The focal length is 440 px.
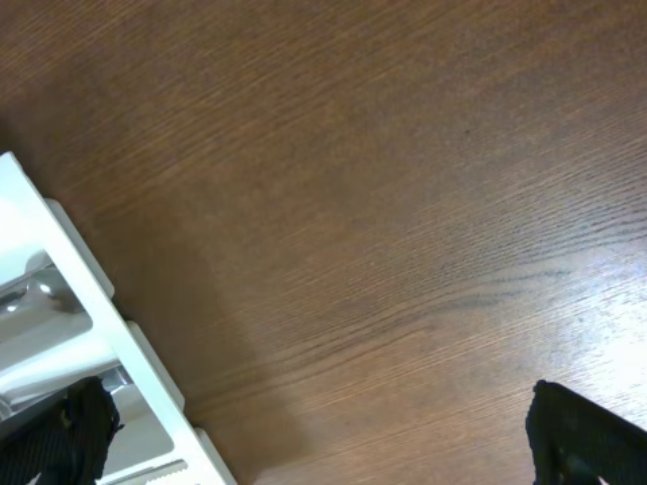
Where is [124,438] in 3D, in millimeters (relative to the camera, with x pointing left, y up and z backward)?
(172, -169, -373)

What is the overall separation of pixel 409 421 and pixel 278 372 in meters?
0.107

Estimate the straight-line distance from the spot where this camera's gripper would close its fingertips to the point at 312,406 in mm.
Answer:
267

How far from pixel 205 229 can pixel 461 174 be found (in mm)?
181

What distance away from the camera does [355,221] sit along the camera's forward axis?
0.299m

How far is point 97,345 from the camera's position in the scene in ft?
1.117

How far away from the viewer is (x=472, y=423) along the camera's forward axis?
330mm

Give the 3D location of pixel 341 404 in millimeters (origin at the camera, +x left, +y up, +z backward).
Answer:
(-14, -127, -341)

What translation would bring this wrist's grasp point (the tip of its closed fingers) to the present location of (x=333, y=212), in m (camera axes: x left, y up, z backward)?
(-0.008, 0.055, -0.204)

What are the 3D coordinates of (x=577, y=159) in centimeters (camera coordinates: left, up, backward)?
(-15.7, 5.1, -27.0)

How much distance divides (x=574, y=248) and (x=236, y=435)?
29.4 cm

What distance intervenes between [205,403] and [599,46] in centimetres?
37.1

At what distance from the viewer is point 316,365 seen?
334 mm

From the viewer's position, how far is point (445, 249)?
0.972ft

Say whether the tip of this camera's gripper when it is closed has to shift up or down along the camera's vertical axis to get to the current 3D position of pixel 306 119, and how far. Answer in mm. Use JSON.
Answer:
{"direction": "up", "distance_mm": 115}

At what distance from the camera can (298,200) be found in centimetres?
30.0

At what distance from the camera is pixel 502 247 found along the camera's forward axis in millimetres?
291

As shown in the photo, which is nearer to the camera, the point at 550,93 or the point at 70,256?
the point at 550,93

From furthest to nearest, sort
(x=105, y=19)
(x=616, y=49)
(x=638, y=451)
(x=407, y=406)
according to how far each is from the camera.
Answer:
(x=407, y=406), (x=105, y=19), (x=616, y=49), (x=638, y=451)

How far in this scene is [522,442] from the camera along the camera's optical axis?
329mm

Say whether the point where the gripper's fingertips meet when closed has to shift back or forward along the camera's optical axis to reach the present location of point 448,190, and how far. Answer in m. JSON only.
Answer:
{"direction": "forward", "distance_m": 0.190}

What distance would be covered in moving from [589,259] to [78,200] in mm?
361

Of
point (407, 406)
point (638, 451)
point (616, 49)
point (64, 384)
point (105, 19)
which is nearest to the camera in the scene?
point (638, 451)

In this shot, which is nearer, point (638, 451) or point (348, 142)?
point (638, 451)

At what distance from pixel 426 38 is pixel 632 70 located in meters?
0.120

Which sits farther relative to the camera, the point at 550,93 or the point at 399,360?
the point at 399,360

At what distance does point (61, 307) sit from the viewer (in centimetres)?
34.6
